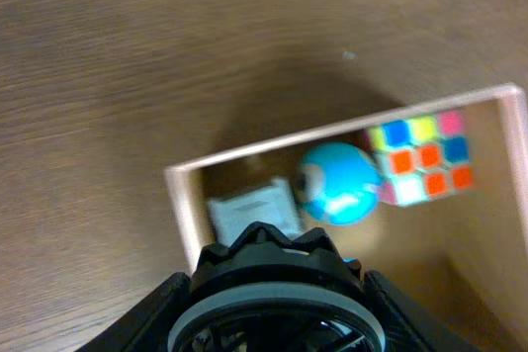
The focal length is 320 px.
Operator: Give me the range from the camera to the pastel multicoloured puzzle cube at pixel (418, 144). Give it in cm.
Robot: 21.3 cm
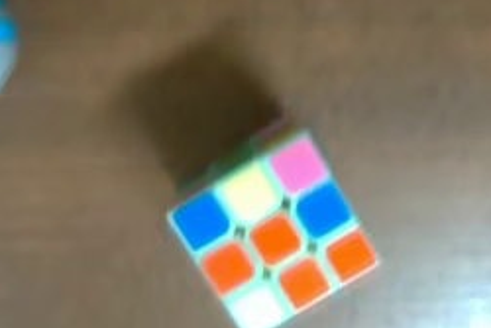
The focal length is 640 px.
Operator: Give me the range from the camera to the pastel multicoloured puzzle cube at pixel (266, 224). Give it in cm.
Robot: 21.5 cm
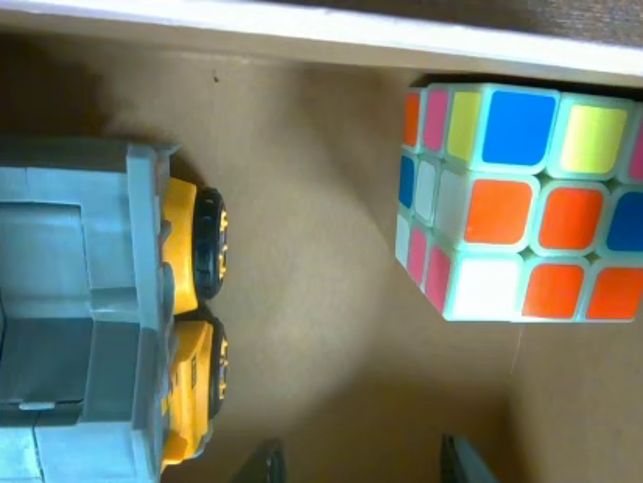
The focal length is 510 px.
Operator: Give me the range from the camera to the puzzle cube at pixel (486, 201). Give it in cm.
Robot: 12.2 cm
